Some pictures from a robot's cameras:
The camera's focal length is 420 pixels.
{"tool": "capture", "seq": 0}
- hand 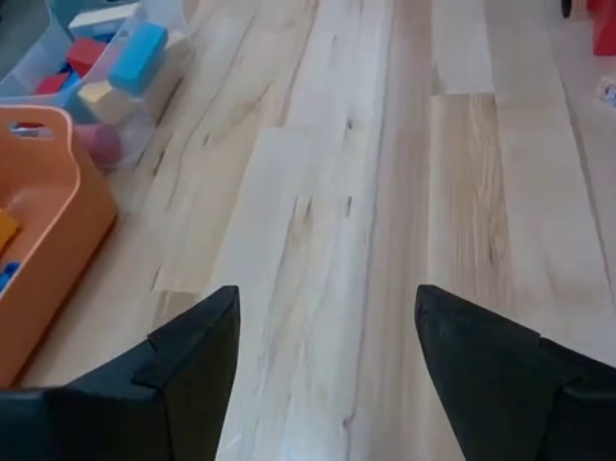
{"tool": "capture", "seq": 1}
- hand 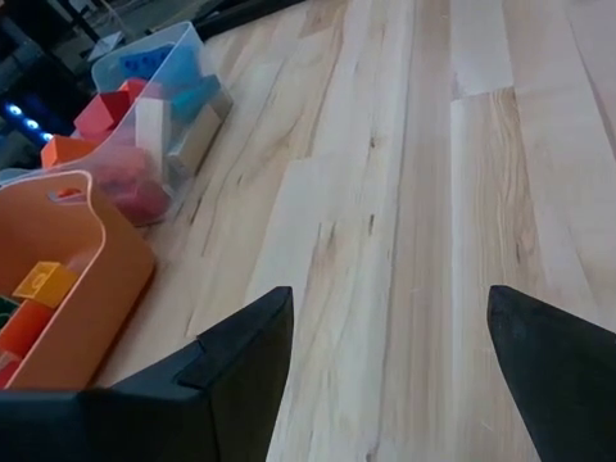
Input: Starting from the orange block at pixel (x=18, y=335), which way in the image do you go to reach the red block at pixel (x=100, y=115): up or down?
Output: Up.
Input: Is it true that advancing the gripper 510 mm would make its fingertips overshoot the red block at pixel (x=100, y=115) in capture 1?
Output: Yep.
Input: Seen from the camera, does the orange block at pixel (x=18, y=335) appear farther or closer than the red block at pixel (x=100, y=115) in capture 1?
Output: Closer.
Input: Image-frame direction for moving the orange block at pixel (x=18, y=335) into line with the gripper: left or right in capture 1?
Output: Right.
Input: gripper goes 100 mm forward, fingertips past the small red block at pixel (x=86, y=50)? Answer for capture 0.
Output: Nope.
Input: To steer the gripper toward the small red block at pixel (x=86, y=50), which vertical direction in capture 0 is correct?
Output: Up.
